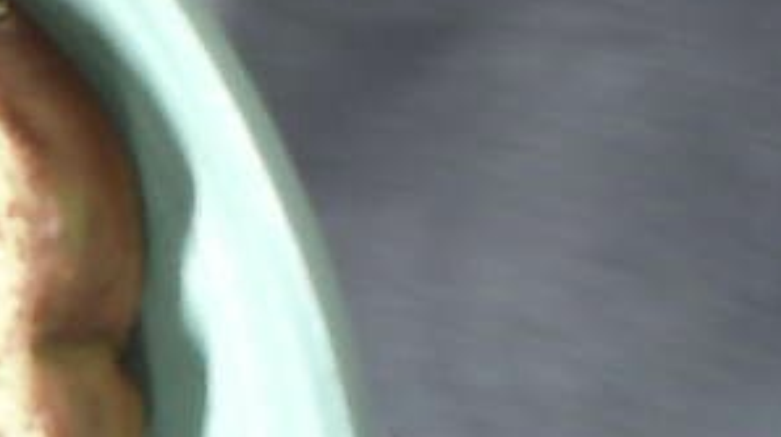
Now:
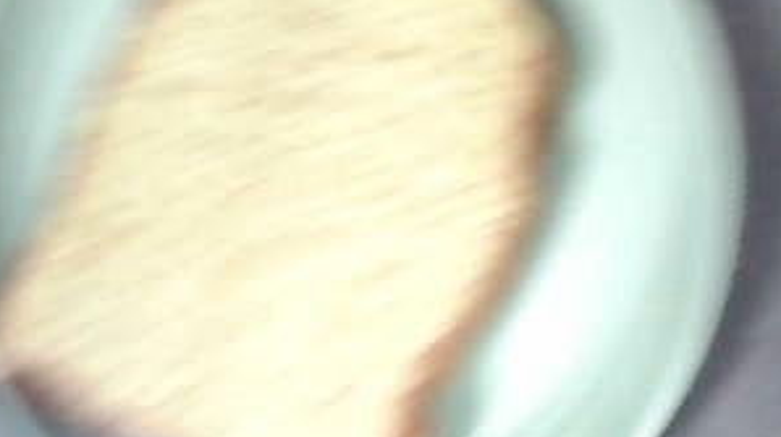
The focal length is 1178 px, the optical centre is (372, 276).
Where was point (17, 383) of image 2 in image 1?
out of view
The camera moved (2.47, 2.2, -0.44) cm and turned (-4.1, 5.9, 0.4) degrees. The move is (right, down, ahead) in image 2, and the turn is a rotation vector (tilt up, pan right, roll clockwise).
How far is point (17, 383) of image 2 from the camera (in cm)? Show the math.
In image 1: out of view, so can't triangulate
Estimated depth: about 28.4 cm
